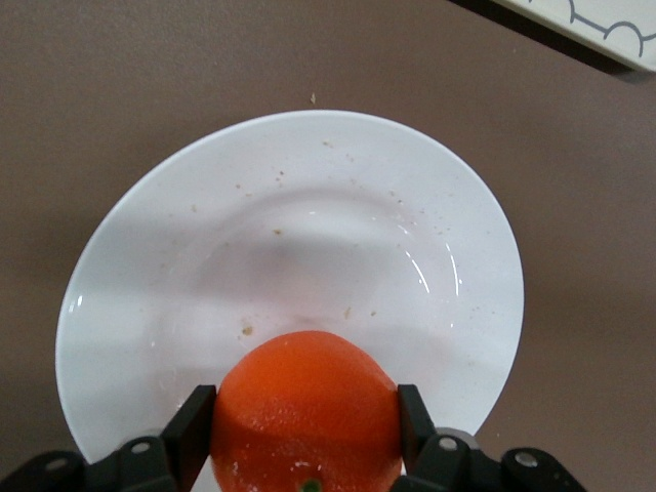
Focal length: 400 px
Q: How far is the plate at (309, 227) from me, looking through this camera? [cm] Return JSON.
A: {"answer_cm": 19.8}
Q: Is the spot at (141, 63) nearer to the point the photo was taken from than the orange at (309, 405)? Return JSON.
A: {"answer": false}
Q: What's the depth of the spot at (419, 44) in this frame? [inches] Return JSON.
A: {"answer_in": 7.8}
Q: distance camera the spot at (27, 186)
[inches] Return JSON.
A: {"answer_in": 6.6}
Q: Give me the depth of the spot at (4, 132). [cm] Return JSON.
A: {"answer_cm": 15.9}
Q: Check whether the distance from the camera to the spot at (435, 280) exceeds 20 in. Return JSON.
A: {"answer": false}
